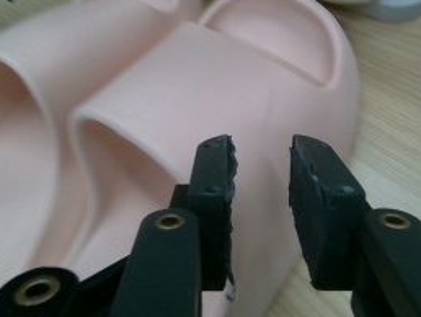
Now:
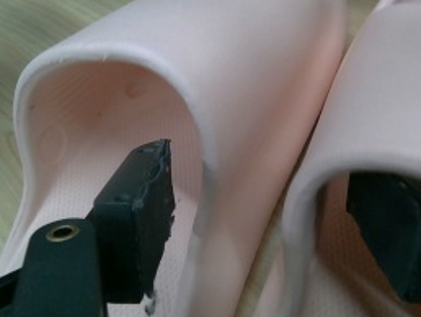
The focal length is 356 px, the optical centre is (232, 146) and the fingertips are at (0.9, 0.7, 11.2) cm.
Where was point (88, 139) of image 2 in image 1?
[14, 111]
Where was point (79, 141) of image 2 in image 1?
[6, 111]
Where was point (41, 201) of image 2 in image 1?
out of view
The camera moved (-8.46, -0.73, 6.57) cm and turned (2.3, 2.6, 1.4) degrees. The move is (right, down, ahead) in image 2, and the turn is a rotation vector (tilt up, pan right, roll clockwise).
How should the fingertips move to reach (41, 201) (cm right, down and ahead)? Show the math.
Same point in image 1: out of view, so can't triangulate
Depth ≈ 16.5 cm
Right of the camera = (x − centre x) × depth / focal length = (41 − 232) × 16.5 / 356 = -8.9 cm
Down from the camera = (y − centre y) × depth / focal length = (201 − 146) × 16.5 / 356 = 2.5 cm
Offset = (right, down, depth) − fingertips = (-8.9, 2.5, 16.5) − (0.9, 0.7, 11.2) = (-9.8, 1.8, 5.3) cm
Would closing now pinch that exact spot? no
